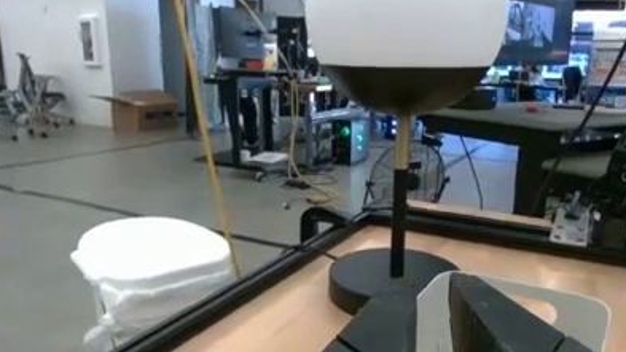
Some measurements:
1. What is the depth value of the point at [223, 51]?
532.7 centimetres.
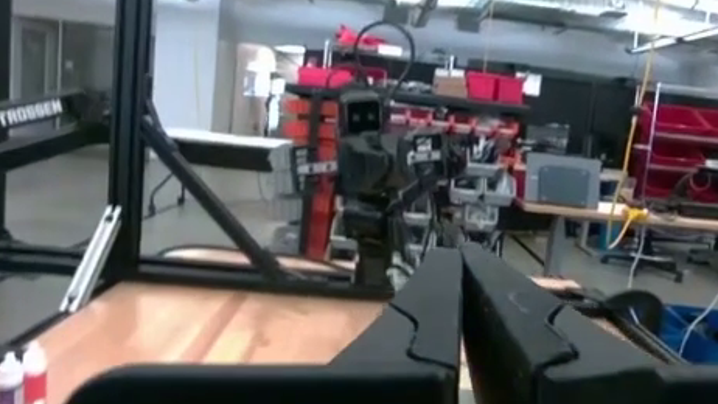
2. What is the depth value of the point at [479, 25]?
479.5 centimetres.
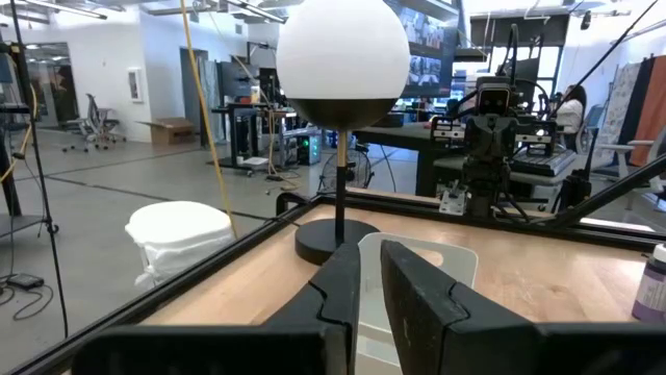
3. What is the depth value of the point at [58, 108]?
564.2 centimetres.
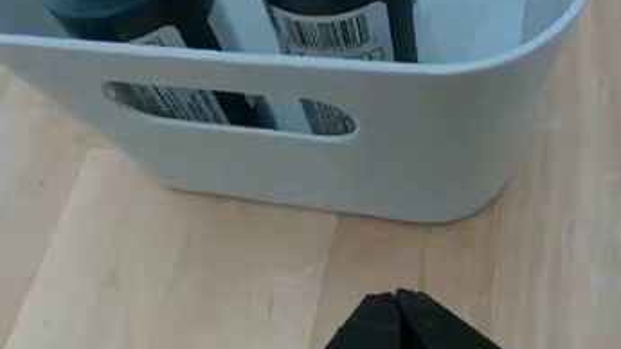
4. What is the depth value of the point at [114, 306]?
17.7 centimetres.
